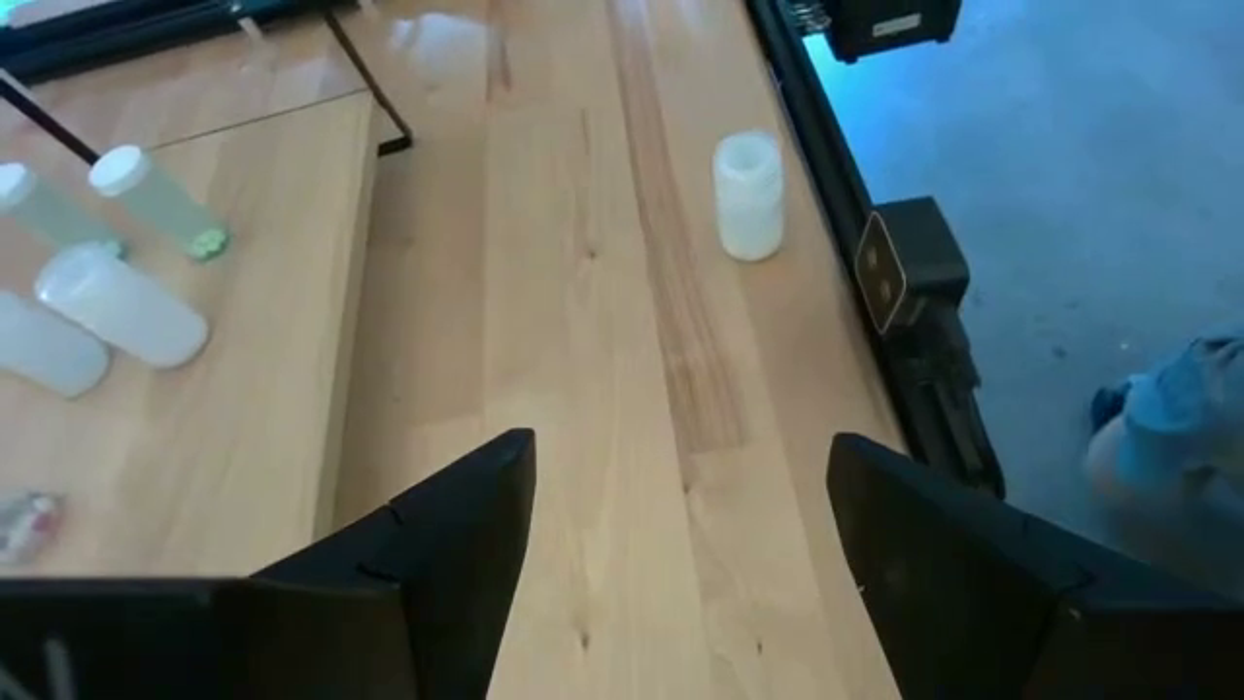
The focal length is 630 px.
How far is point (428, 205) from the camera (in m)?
0.404
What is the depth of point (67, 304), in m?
0.266
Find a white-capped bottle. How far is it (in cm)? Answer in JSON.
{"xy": [131, 181], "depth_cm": 30.5}
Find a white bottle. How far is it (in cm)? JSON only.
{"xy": [749, 177], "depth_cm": 28.3}
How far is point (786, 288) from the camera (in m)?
0.322
